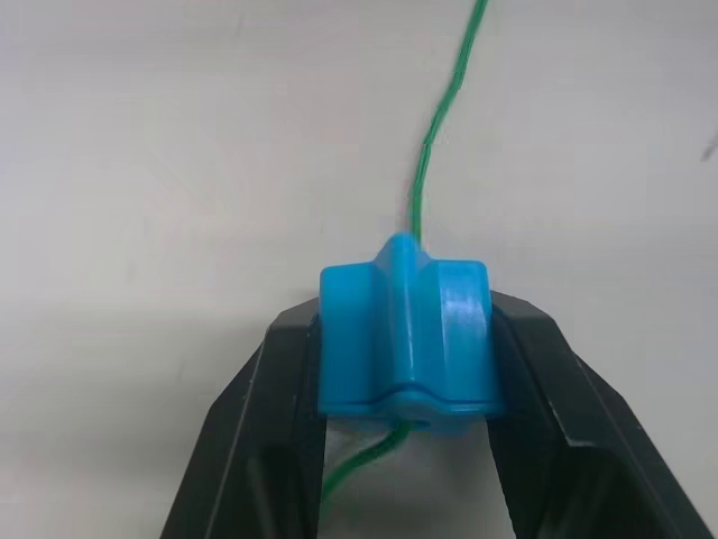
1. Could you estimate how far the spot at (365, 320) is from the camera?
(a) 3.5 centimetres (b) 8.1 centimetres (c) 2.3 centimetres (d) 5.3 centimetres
(b)
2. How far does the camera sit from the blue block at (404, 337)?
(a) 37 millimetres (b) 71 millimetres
(b)
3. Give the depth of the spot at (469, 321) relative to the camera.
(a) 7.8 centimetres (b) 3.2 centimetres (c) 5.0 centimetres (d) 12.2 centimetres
(a)
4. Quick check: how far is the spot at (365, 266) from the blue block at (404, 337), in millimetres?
20 millimetres
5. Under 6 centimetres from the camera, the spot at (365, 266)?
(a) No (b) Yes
(a)
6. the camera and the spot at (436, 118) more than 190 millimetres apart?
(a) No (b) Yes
(a)
